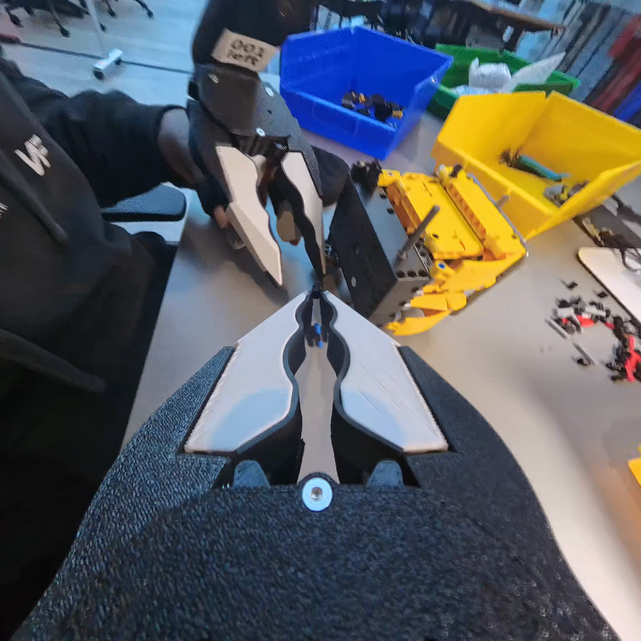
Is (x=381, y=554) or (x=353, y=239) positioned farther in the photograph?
(x=353, y=239)

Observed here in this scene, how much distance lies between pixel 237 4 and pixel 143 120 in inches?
5.46

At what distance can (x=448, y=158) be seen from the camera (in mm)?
408

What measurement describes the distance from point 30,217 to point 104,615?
0.726 feet

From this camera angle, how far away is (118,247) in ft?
0.726

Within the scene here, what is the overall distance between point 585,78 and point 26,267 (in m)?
6.161

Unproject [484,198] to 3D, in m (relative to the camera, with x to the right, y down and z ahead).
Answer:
(0.122, -0.091, 0.200)

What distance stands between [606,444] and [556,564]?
0.887 feet

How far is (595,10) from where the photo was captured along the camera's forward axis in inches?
138.26

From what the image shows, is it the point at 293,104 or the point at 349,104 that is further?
the point at 349,104

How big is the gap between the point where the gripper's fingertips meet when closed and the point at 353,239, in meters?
0.076

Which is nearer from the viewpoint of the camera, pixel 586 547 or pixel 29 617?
pixel 29 617

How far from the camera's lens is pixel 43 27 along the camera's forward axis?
2.324m

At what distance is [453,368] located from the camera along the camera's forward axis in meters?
0.241

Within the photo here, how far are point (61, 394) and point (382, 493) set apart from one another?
20.4 cm

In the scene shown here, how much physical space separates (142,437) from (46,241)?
7.32 inches

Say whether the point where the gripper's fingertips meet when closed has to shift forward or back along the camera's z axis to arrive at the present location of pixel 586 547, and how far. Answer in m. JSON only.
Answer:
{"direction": "forward", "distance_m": 0.025}

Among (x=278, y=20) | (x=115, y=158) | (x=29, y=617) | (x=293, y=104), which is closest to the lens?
(x=29, y=617)

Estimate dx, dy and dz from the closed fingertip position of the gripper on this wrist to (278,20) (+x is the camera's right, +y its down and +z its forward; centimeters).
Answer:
(-2.5, -16.3, 0.6)

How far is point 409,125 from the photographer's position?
48.0 centimetres

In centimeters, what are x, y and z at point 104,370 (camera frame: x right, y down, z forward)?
(-15.0, 3.5, 18.7)

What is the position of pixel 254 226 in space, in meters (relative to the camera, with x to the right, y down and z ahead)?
(-0.045, -0.065, 0.186)

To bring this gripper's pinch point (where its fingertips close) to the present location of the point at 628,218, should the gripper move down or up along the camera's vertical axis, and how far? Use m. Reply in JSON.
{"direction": "up", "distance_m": 0.169}

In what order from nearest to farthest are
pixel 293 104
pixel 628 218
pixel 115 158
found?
pixel 115 158 → pixel 293 104 → pixel 628 218

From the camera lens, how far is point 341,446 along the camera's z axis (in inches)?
3.02

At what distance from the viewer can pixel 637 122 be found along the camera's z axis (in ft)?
10.586

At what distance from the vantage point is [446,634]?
3.7 cm
